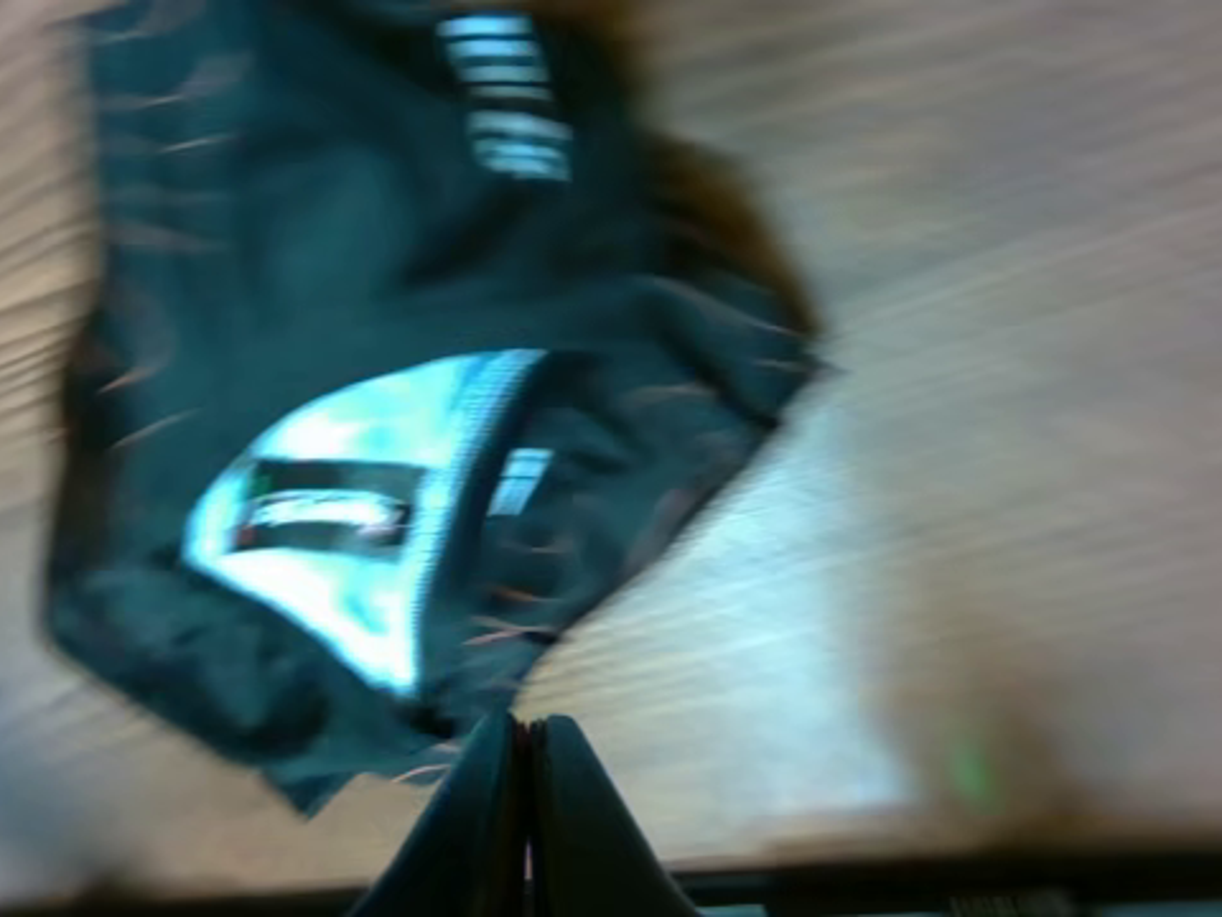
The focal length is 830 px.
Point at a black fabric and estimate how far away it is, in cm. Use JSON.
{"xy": [332, 255], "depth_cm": 19.5}
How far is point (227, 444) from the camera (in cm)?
23.3
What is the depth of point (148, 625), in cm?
28.5
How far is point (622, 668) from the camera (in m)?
0.311
